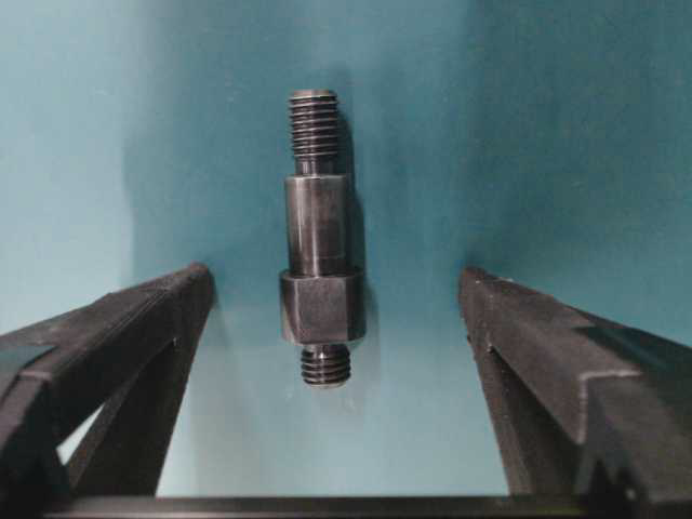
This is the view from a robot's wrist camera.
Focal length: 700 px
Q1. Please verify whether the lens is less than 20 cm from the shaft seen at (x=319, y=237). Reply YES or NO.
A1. YES

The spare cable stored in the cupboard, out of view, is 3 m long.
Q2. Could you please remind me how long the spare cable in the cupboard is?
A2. 3 m

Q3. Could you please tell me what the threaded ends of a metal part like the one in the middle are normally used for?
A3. They are normally used to screw the part into a matching threaded hole or nut.

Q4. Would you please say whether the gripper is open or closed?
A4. It is open.

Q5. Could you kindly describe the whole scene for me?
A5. A dark metal part with a threaded section at each end and a hex-shaped collar lies on a plain blue-green surface. Two dark gripper fingers reach in from the lower left and lower right, one on either side of it.

